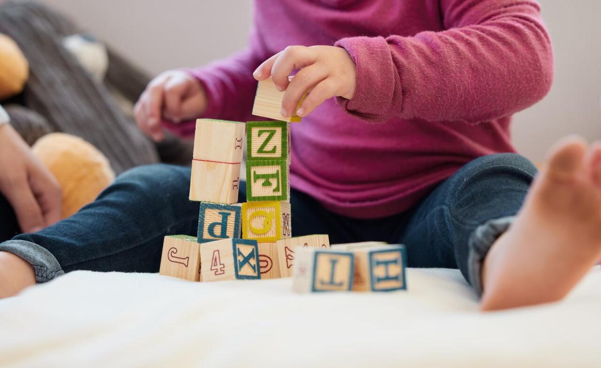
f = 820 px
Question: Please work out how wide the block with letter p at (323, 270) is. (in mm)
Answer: It's about 28mm across.

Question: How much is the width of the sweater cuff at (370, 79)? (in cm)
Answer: Maybe 6.4cm.

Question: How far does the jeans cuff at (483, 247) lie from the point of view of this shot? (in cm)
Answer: Approximately 54.0cm.

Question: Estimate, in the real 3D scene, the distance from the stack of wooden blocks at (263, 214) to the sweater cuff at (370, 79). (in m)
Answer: It's about 0.134m.

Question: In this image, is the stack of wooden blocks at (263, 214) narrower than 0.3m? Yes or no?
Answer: yes

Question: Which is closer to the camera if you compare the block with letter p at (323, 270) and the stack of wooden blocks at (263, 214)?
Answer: That's the block with letter p.

